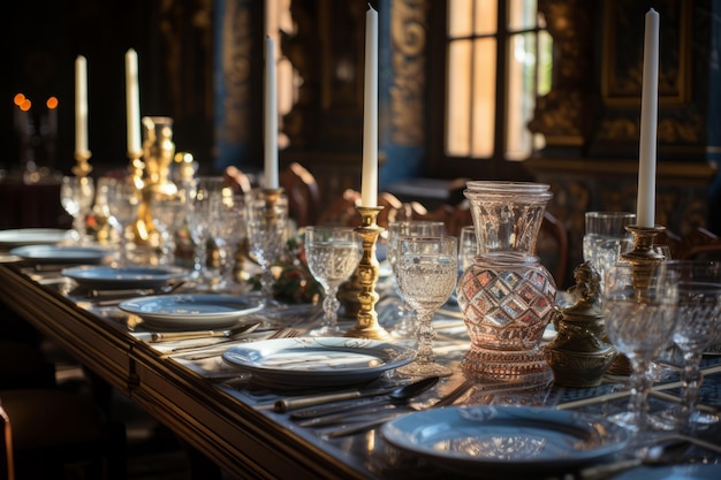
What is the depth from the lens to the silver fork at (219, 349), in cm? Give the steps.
Opposite edges: (184, 358), (301, 330)
Physical size across the line of sight ≈ 20.8 cm
Size in pixels = sqrt((301 - 184)^2 + (358 - 330)^2) = 120 px
Focal length ≈ 1050 px
Distance from the camera = focal length * physical size / size in pixels = 1050 * 20.8 / 120 = 182.0 cm
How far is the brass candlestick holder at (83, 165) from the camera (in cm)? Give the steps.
Opposite edges: (81, 152), (81, 177)
Physical size across the line of sight ≈ 9.0 cm
Size in pixels = 177 - 152 = 25 px
Distance from the camera = focal length * physical size / size in pixels = 1050 * 9.0 / 25 = 378.0 cm
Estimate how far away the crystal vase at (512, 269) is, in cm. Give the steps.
Opposite edges: (511, 181), (502, 380)
Physical size across the line of sight ≈ 31.4 cm
Size in pixels = sqrt((511 - 502)^2 + (380 - 181)^2) = 199 px
Distance from the camera = focal length * physical size / size in pixels = 1050 * 31.4 / 199 = 165.7 cm
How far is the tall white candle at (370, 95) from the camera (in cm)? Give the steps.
Opposite edges: (369, 7), (369, 207)
Physical size across the line of sight ≈ 35.9 cm
Size in pixels = 207 - 7 = 200 px
Distance from the camera = focal length * physical size / size in pixels = 1050 * 35.9 / 200 = 188.5 cm
